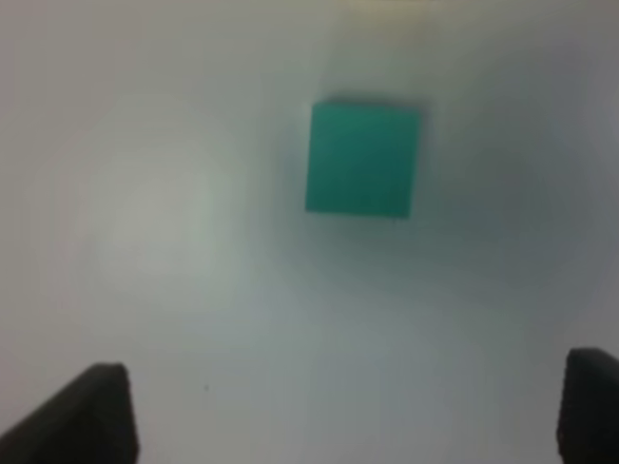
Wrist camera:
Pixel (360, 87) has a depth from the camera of 0.273m.
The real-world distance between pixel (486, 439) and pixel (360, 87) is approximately 0.166m.
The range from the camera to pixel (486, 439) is 0.290m.
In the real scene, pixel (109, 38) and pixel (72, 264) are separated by 0.097m, point to point.
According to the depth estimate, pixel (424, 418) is 0.289m from the camera.
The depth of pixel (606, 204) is 0.279m.
